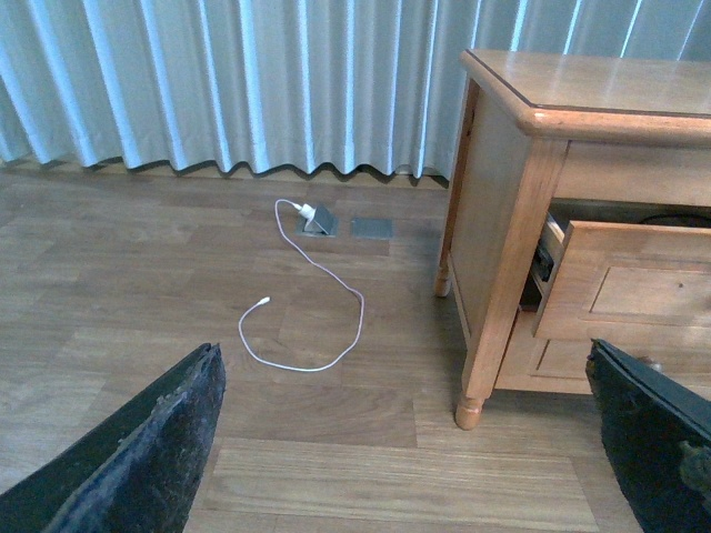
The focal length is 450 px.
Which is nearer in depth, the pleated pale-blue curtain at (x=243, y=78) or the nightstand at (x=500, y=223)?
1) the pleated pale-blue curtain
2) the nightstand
2
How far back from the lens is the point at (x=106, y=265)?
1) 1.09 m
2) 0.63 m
1
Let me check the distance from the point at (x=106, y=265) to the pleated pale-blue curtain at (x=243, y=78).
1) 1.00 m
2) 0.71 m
2
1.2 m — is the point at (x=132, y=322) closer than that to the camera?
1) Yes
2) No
1
